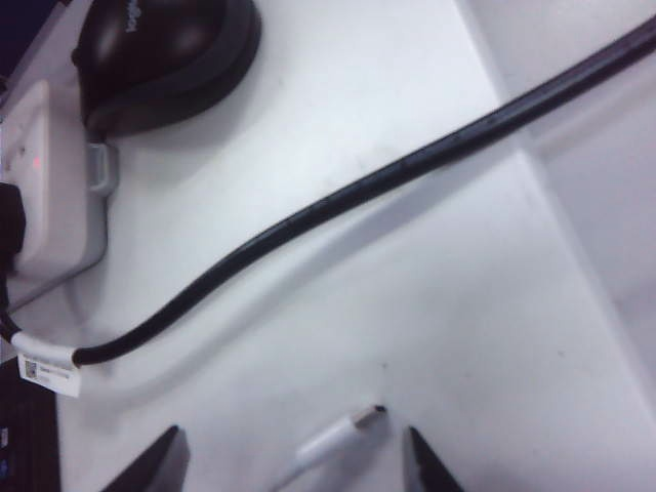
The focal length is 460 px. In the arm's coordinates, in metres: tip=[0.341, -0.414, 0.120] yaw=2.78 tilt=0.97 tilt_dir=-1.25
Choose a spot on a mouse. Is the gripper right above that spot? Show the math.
Mouse: at (156, 62)
Going straight down, the gripper lands at: (387, 415)
Gap right in the picture ≈ -0.077 m
Gap up in the picture ≈ 0.113 m
Picture right, in the arm's axes = (cos(yaw), sin(yaw)) = (cos(2.78), sin(2.78)) = (-0.935, 0.354)
Picture up, in the arm's axes = (-sin(yaw), cos(yaw)) = (-0.354, -0.935)
Move = gap right · picture right + gap up · picture up = -0.077 · (-0.935, 0.354) + 0.113 · (-0.354, -0.935) = (0.032, -0.133) m
New position = tip + move = (0.341, -0.414) + (0.032, -0.133) = (0.373, -0.547) m
Length of the move = √(0.032² + (-0.133)²) = 0.137 m
Lined up (within 0.02 m)? 0.137 ≥ 0.02, so no
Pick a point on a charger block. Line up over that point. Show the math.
Charger block: at (65, 176)
Going straight down, the gripper lands at: (387, 415)
Gap right in the picture ≈ -0.154 m
Gap up in the picture ≈ 0.087 m
Picture right, in the arm's axes = (cos(yaw), sin(yaw)) = (cos(2.78), sin(2.78)) = (-0.935, 0.354)
Picture up, in the arm's axes = (-sin(yaw), cos(yaw)) = (-0.354, -0.935)
Move = gap right · picture right + gap up · picture up = -0.154 · (-0.935, 0.354) + 0.087 · (-0.354, -0.935) = (0.113, -0.136) m
New position = tip + move = (0.341, -0.414) + (0.113, -0.136) = (0.454, -0.550) m
Length of the move = √(0.113² + (-0.136)²) = 0.177 m
Lined up before the move (within 0.02 m)? 0.177 ≥ 0.02, so no
